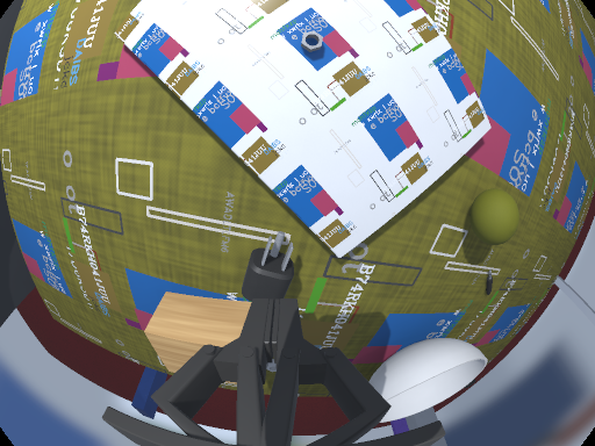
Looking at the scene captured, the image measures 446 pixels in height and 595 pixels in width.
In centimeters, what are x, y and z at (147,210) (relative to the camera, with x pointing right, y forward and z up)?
(-10.6, 13.3, 0.9)

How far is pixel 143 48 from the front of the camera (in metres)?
0.078

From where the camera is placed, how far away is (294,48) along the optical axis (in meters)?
0.088

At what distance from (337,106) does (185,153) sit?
91 mm

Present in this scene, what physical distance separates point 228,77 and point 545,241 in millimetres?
397

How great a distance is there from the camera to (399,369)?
170 millimetres

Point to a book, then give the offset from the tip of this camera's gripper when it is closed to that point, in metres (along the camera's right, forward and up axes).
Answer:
(322, 105), offset (0.024, -0.009, 0.104)

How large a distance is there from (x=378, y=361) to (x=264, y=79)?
0.300 metres

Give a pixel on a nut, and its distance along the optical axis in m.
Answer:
[314,36], 0.083 m

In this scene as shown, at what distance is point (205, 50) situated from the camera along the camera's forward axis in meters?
0.085

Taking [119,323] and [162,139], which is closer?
[162,139]

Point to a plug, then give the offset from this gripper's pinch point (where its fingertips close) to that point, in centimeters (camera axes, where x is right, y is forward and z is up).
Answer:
[269, 272], offset (-0.5, 1.6, 1.7)

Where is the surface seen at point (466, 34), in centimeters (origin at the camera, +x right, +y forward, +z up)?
(12.0, 8.5, 13.4)

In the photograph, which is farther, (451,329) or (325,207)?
(451,329)

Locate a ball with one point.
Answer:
[494,216]

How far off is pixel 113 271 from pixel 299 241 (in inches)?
6.87

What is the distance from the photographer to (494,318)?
0.226m

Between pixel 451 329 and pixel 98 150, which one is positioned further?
pixel 451 329

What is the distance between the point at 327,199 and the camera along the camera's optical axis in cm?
12.3

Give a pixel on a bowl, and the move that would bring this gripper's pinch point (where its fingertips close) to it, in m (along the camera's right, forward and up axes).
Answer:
[423, 368], offset (0.127, 0.042, -0.089)

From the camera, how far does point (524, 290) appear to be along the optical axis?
210mm

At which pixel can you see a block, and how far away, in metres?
(193, 326), 0.138 metres

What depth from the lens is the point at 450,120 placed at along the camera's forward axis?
4.09 inches
